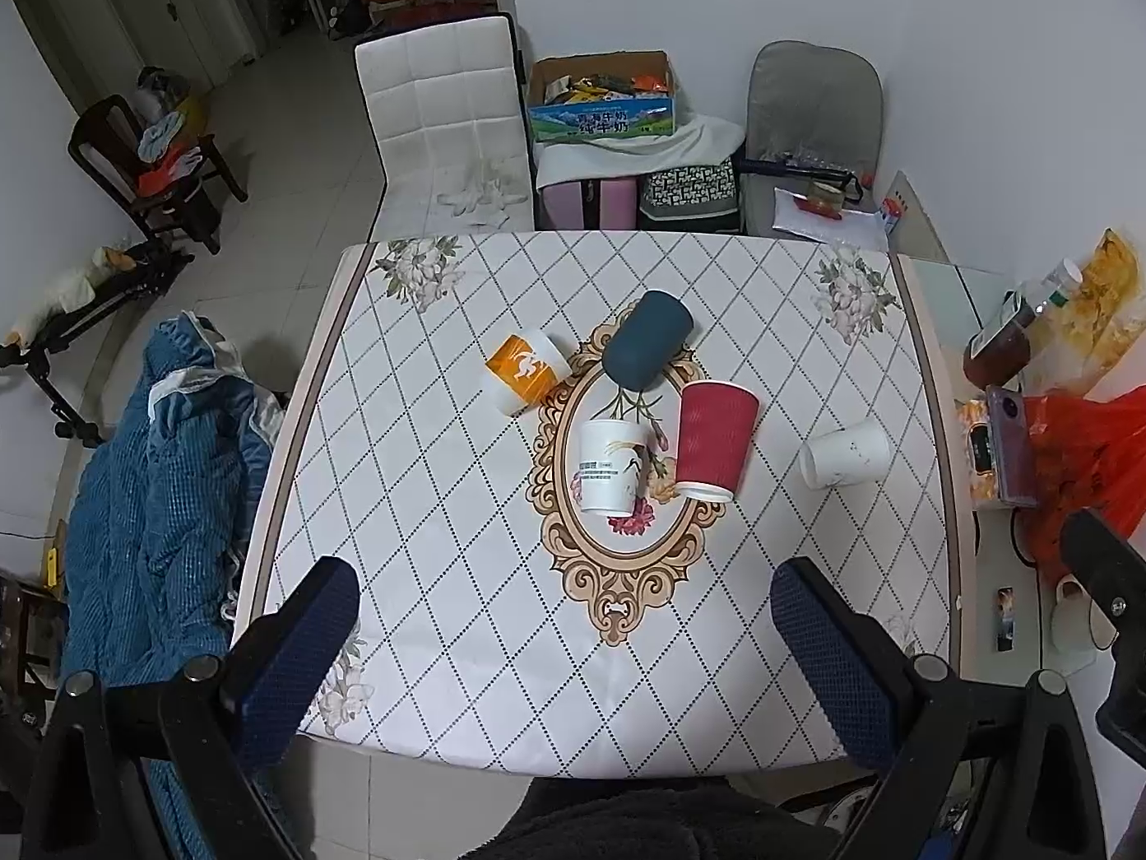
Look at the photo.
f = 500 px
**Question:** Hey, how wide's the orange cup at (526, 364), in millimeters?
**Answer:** Somewhere near 97 millimeters.

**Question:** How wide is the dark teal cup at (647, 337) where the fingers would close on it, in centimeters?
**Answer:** It measures about 7.5 centimeters.

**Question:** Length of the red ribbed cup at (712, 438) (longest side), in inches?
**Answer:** 5.2 inches or so.

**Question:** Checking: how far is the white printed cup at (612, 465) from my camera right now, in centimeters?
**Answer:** About 51.5 centimeters from the camera.

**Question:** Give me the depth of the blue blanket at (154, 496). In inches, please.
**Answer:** Depth: 32.2 inches.

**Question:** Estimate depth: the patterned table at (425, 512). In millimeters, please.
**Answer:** Approximately 567 millimeters.

